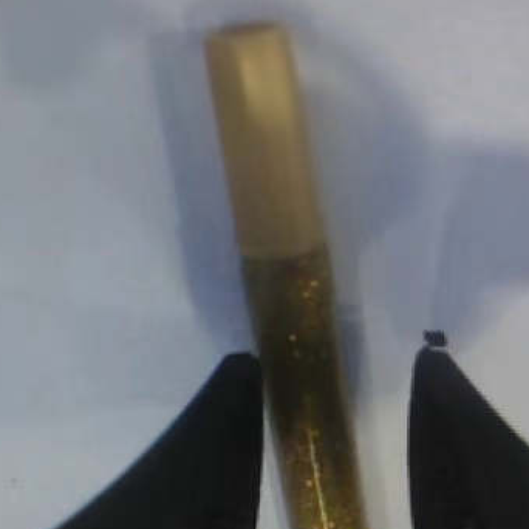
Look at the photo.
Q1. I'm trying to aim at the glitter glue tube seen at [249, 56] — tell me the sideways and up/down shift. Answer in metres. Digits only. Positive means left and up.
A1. (+0.01, +0.05)

